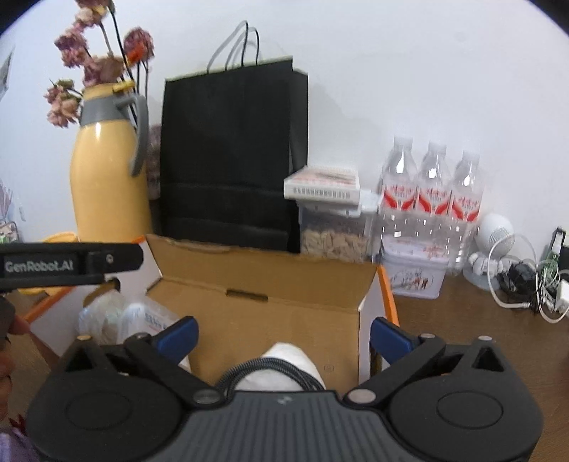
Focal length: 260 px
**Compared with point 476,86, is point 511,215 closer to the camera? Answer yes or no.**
no

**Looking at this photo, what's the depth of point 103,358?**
64 mm

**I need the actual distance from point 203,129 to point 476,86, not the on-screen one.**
495 mm

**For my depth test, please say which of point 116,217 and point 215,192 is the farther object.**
point 215,192

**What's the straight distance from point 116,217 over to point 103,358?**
354 mm

